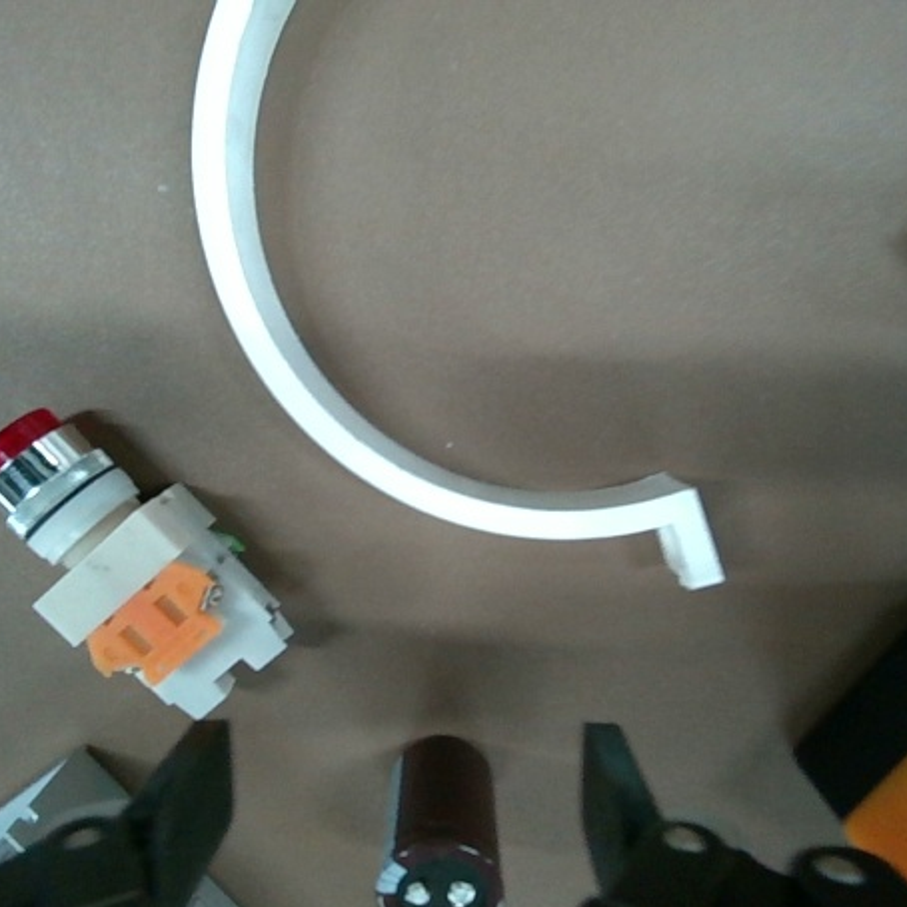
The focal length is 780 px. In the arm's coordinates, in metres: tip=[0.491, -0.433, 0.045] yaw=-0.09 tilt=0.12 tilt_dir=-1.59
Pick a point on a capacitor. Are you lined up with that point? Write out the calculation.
Capacitor: pixel (446, 838)
Going straight down, the gripper lands at: (415, 671)
Offset right in the picture ≈ 0.009 m
Offset up in the picture ≈ -0.022 m
Picture right, in the arm's axes = (cos(yaw), sin(yaw)) = (cos(-0.09), sin(-0.09)) = (0.996, -0.090)
Picture up, in the arm's axes = (-sin(yaw), cos(yaw)) = (0.090, 0.996)
Move = offset right * picture right + offset up * picture up = 0.009 * (0.996, -0.090) + (-0.022) * (0.090, 0.996) = (0.007, -0.023) m
Target = tip + move = (0.491, -0.433) + (0.007, -0.023) = (0.498, -0.456) m
Length of the move = sqrt(0.007^2 + (-0.023)^2) = 0.024 m
Lined up (within 0.02 m)? 0.024 >= 0.02, so no
